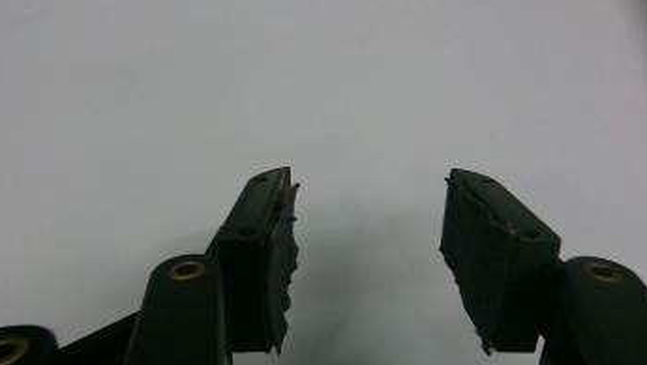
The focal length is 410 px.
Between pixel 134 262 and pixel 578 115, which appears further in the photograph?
pixel 578 115

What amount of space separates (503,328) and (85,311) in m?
0.13

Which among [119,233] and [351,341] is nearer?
[351,341]

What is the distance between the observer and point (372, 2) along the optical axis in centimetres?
23.7

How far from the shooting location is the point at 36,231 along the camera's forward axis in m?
0.15

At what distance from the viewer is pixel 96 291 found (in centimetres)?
13.9

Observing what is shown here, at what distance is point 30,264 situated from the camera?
144 millimetres

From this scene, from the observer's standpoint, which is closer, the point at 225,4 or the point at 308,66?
the point at 308,66

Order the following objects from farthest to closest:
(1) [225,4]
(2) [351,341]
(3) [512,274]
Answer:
(1) [225,4]
(2) [351,341]
(3) [512,274]

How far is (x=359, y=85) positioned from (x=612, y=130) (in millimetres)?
119

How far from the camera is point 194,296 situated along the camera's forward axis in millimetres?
63

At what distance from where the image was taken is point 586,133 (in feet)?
0.60

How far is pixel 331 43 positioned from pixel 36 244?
159 millimetres

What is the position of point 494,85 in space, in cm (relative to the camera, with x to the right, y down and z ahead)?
(8.5, -4.8, 20.0)

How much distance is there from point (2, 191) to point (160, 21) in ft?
0.38

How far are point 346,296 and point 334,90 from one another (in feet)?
0.33

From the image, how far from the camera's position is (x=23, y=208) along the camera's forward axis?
15.7 cm

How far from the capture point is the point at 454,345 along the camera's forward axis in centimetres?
13.0

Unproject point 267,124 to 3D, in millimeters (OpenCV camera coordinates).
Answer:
(-25, -26, 183)

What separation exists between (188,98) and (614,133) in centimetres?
19.8

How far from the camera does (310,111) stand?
7.40 inches

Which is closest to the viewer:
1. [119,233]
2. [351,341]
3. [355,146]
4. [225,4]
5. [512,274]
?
[512,274]

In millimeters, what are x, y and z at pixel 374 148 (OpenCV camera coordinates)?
(22, -15, 176)
